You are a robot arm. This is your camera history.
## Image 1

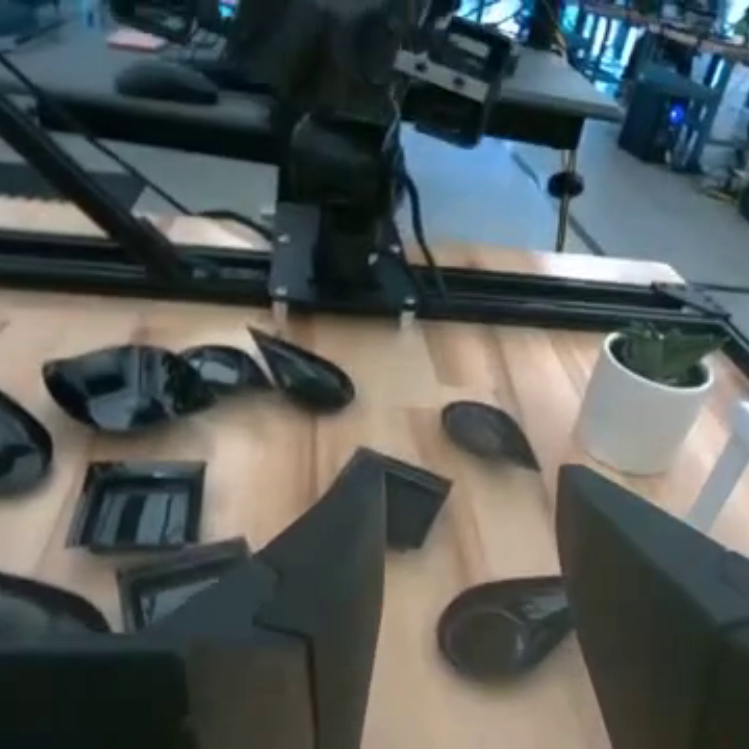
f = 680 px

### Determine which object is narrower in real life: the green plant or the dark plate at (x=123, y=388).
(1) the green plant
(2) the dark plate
1

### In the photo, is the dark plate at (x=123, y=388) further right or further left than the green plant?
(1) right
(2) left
2

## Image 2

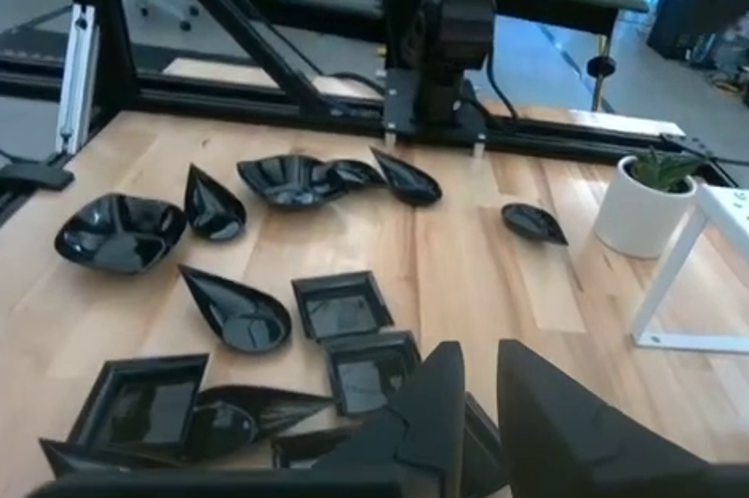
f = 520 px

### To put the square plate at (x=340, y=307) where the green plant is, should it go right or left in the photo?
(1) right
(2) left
1

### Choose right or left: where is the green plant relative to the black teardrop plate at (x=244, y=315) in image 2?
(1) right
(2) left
1

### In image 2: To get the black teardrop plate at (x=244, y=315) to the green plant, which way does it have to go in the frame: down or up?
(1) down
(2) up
2

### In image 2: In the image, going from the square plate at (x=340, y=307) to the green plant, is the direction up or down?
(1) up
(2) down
1

